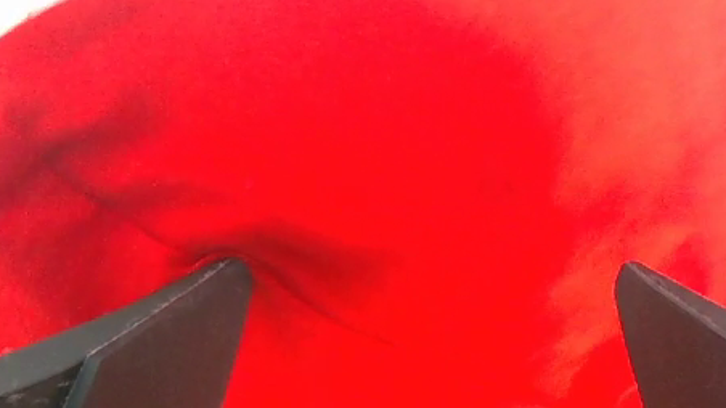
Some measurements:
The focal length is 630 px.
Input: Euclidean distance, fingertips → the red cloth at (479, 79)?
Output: 48 mm.
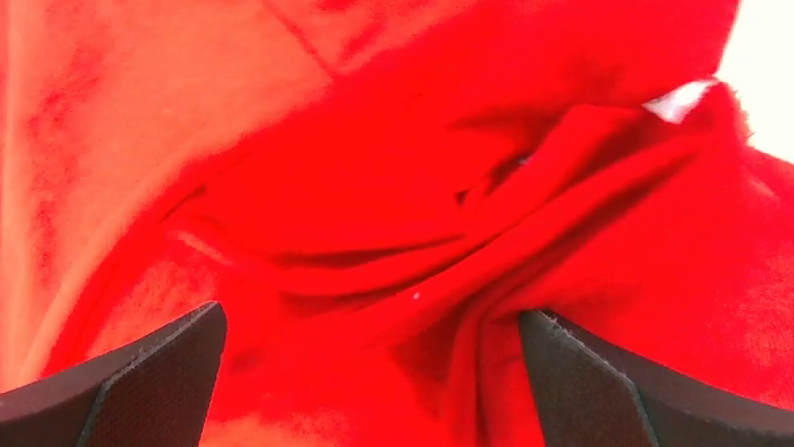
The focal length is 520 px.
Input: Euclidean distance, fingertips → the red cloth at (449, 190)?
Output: 41 mm.
